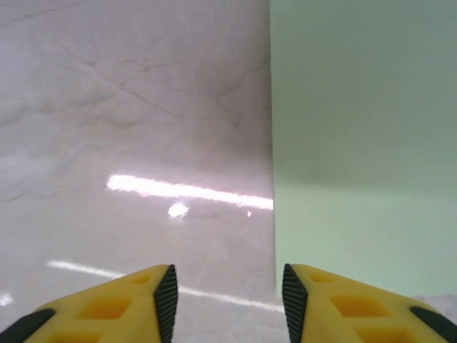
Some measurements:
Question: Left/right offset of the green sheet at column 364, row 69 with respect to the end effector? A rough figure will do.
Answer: 5 centimetres right, more or less.

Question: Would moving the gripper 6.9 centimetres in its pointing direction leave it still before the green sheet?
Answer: Nope.

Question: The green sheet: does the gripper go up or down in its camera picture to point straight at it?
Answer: Camera frame says up.

